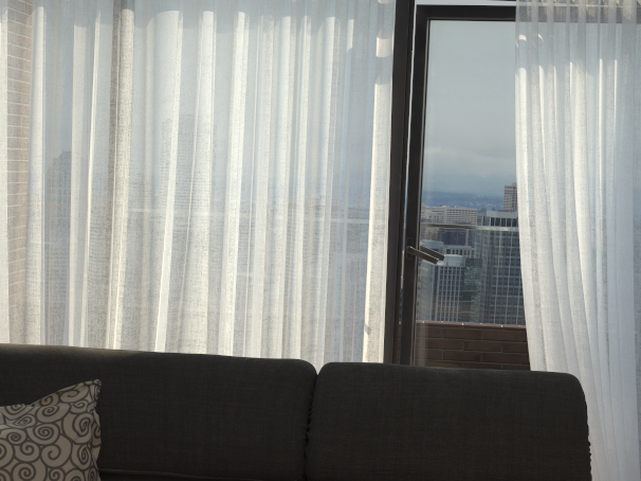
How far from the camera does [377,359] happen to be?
375 cm

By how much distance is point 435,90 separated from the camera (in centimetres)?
413

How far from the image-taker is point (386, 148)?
3.69 metres

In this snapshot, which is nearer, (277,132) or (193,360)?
(193,360)

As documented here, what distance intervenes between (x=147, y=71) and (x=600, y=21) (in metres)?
1.82

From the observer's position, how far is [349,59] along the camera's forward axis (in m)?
3.81

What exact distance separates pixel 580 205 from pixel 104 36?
200 centimetres

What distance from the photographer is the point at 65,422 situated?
2.09 m

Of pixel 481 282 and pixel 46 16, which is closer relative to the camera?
pixel 46 16

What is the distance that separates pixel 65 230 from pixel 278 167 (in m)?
0.92

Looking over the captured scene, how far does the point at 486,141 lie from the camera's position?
13.4ft

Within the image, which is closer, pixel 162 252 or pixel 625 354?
pixel 625 354

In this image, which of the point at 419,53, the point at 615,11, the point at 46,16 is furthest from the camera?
the point at 419,53

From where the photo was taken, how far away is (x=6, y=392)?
7.42 feet

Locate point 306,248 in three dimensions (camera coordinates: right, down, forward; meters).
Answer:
(-0.05, 0.03, 3.76)

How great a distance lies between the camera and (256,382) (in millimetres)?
2241

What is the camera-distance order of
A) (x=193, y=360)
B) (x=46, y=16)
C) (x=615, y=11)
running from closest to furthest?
(x=193, y=360), (x=615, y=11), (x=46, y=16)

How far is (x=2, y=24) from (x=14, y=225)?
2.61 ft

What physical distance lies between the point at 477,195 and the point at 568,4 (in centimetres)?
95

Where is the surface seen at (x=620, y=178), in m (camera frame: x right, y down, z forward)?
(1.17, -0.24, 3.58)

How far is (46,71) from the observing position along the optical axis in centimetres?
382

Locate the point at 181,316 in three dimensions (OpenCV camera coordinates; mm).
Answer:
(-567, 310, 3933)

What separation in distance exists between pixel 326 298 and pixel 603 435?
119 centimetres
